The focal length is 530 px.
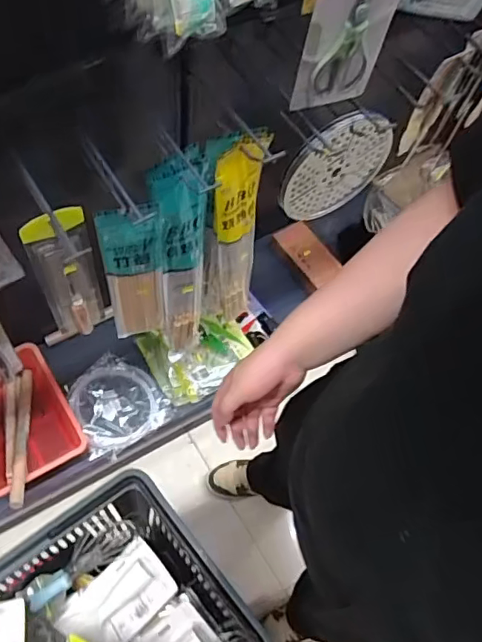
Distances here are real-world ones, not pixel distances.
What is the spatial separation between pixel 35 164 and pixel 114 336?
0.50 meters

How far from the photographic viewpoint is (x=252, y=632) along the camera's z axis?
65.4 centimetres

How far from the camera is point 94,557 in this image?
0.72 metres

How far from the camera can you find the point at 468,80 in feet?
3.94

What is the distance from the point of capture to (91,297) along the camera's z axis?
37.78 inches

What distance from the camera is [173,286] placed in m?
1.05

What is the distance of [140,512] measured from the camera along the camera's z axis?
82.8 cm

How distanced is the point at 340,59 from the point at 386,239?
0.39 meters

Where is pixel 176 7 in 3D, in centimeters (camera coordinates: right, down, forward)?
(-8.0, -33.7, 62.9)

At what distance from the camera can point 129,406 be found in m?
1.38

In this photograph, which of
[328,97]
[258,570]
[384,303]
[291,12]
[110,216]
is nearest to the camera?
[384,303]

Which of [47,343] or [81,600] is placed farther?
[47,343]

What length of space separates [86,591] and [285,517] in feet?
2.77

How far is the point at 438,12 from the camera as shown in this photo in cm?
100.0

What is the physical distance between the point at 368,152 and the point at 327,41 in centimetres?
30.7

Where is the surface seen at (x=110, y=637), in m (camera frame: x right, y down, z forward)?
(-0.181, 0.438, 0.652)

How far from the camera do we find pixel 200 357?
142.9 cm

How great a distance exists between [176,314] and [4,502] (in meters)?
0.68

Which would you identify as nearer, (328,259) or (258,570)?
(258,570)

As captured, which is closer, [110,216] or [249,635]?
[249,635]

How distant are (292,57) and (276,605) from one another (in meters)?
1.28

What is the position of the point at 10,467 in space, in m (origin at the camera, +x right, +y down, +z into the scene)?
(-0.551, 0.351, 1.149)

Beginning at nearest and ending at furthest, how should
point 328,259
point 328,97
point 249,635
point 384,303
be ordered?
point 384,303 < point 249,635 < point 328,97 < point 328,259
